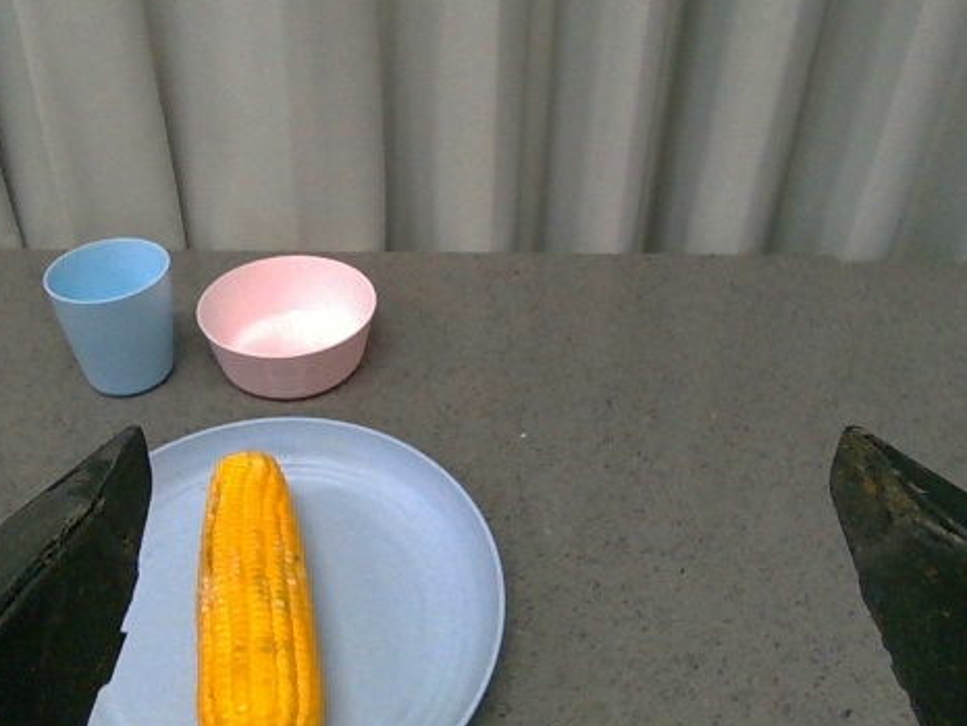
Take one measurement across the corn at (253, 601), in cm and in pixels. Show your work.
Physical span ≈ 4.8 cm
Edges: (198, 601), (310, 601)
Span in pixels = 310 - 198 = 112 px
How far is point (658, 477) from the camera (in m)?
0.476
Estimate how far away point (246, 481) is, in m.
0.412
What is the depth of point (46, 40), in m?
0.607
